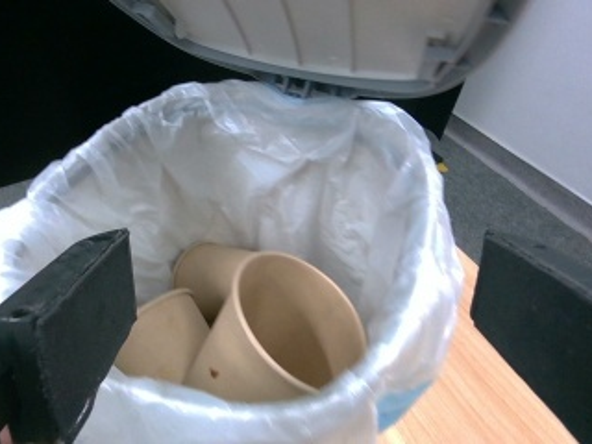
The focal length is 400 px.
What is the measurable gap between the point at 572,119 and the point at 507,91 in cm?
23.8

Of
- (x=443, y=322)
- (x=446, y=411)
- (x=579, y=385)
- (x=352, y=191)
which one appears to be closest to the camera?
(x=579, y=385)

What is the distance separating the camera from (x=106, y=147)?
0.736ft

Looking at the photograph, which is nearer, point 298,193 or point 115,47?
point 298,193

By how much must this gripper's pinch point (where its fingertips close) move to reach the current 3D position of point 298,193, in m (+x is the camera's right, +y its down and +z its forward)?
(0.001, -0.027, 0.179)

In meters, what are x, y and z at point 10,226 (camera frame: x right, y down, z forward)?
(-0.128, 0.002, 0.170)

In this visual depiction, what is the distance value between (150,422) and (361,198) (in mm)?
189

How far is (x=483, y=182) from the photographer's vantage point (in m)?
1.547

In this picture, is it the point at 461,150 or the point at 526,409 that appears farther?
the point at 461,150

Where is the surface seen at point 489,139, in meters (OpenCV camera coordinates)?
(0.749, -0.321, 1.616)

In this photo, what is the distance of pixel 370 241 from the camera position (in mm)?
272

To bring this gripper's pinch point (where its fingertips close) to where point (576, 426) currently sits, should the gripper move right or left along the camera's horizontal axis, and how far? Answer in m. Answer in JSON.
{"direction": "right", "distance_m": 0.047}

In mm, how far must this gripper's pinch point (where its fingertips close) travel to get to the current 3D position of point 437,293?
77

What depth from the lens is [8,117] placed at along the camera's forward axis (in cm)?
100.0

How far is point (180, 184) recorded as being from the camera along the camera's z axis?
28.5cm

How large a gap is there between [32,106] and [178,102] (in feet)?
3.265

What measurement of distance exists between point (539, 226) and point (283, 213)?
1.359 m

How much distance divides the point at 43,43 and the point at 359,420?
1120 mm

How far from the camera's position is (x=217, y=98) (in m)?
0.265

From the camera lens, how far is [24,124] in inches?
40.59

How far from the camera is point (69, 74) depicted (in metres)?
0.994

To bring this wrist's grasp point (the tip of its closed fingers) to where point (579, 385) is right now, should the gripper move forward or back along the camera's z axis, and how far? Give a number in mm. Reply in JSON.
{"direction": "back", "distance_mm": 42}

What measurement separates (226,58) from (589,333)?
0.237 m

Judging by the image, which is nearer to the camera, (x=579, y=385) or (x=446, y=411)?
(x=579, y=385)

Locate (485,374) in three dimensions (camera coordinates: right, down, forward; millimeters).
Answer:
(179, 144, 392)

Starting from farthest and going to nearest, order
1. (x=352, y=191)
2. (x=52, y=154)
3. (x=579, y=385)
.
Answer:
(x=52, y=154), (x=352, y=191), (x=579, y=385)

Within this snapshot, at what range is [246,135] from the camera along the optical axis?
0.269m
